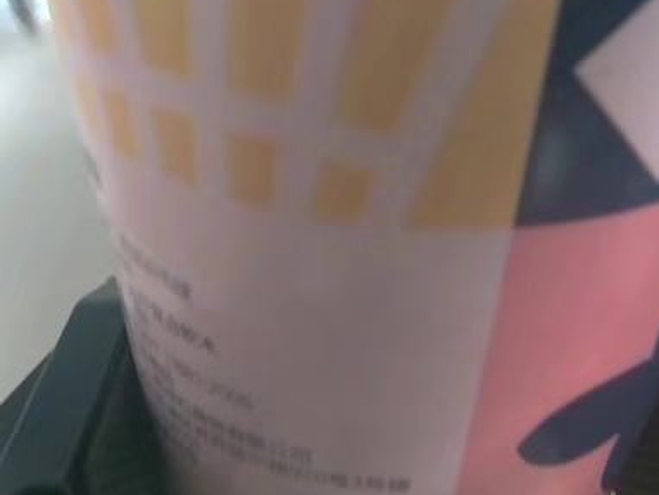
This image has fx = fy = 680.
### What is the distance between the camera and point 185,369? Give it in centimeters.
About 5.6 centimeters.

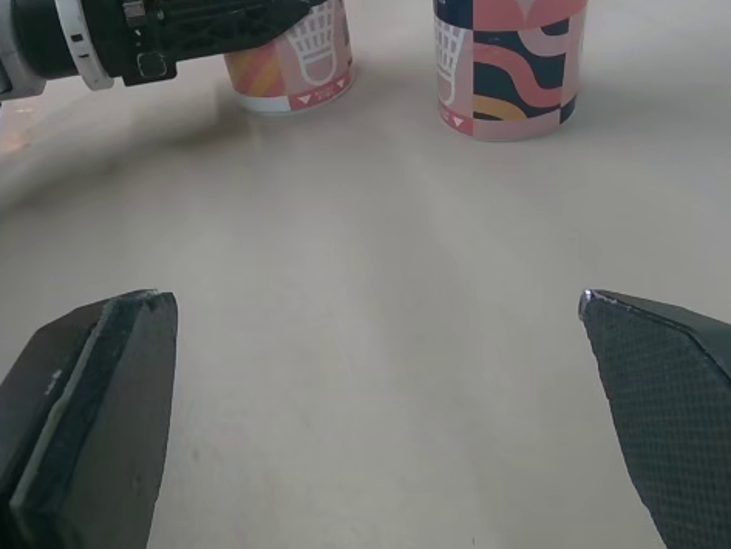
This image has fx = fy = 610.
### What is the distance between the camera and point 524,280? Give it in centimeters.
About 20.6 centimeters.

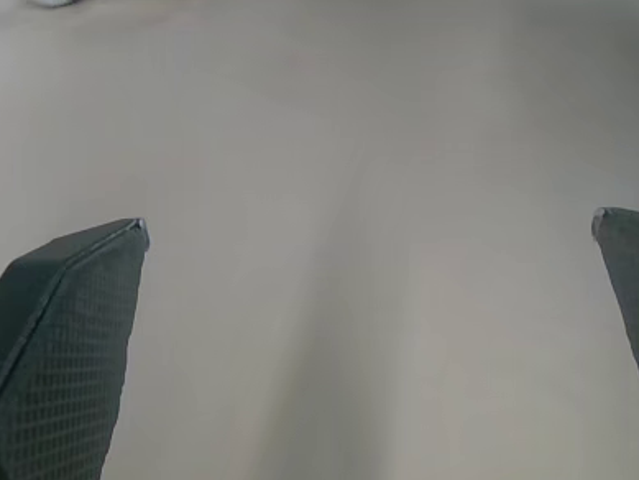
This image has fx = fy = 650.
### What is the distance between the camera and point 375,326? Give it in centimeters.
About 16.8 centimeters.

